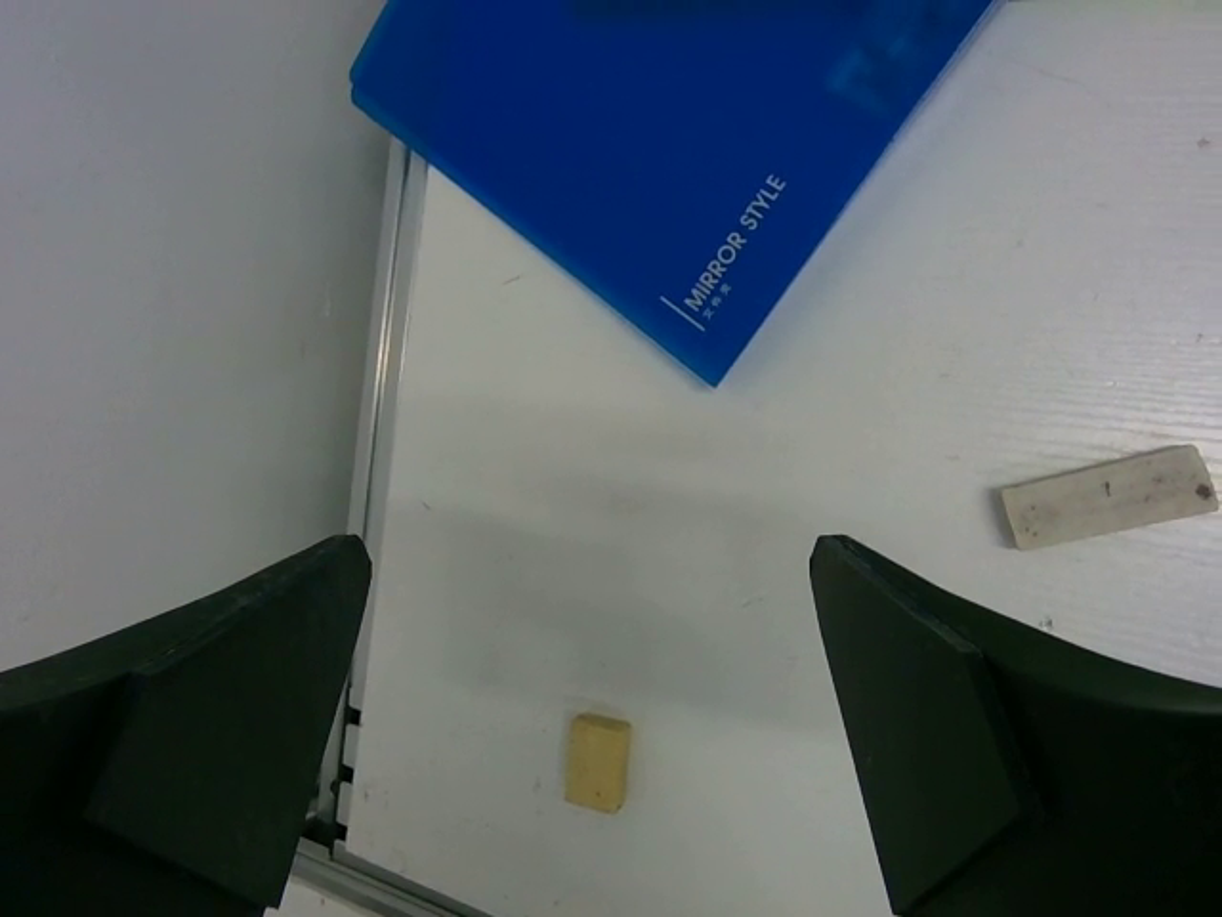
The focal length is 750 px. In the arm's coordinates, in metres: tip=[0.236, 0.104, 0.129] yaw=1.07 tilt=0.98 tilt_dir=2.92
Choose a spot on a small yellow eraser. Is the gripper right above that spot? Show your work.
Small yellow eraser: pixel (600, 740)
Spot straight below the gripper: (741, 527)
Error right in the picture ≈ -0.054 m
Error up in the picture ≈ -0.081 m
Picture right, in the arm's axes = (cos(yaw), sin(yaw)) = (cos(1.07), sin(1.07)) = (0.480, 0.877)
Picture up, in the arm's axes = (-sin(yaw), cos(yaw)) = (-0.877, 0.480)
Move = error right * picture right + error up * picture up = -0.054 * (0.480, 0.877) + (-0.081) * (-0.877, 0.480) = (0.045, -0.086) m
Goal = tip + move = (0.236, 0.104) + (0.045, -0.086) = (0.281, 0.018) m
Distance to move = sqrt(0.045^2 + (-0.086)^2) = 0.097 m
Lined up (within 0.02 m)? 0.097 >= 0.02, so no
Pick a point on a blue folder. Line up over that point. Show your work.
Blue folder: pixel (676, 144)
Spot straight below the gripper: (741, 527)
Error right in the picture ≈ -0.018 m
Error up in the picture ≈ 0.139 m
Picture right, in the arm's axes = (cos(yaw), sin(yaw)) = (cos(1.07), sin(1.07)) = (0.480, 0.877)
Picture up, in the arm's axes = (-sin(yaw), cos(yaw)) = (-0.877, 0.480)
Move = error right * picture right + error up * picture up = -0.018 * (0.480, 0.877) + 0.139 * (-0.877, 0.480) = (-0.131, 0.051) m
Goal = tip + move = (0.236, 0.104) + (-0.131, 0.051) = (0.105, 0.155) m
Distance to move = sqrt((-0.131)^2 + 0.051^2) = 0.141 m
Already lined up (within 0.02 m)? 0.141 >= 0.02, so no
